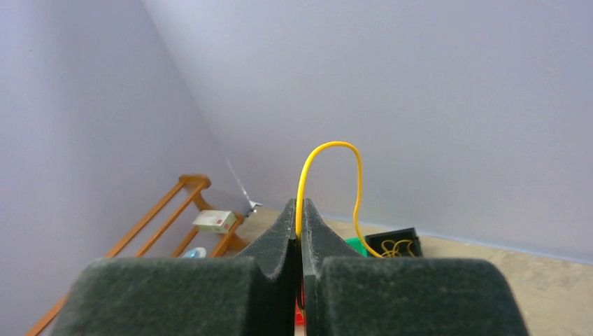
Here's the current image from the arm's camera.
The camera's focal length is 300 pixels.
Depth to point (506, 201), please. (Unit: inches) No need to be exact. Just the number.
25

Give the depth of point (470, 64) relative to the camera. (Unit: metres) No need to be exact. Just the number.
0.50

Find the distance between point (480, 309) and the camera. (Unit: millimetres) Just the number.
31

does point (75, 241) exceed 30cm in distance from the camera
Yes

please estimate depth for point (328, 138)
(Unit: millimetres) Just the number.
762

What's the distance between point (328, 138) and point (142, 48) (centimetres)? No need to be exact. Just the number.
54

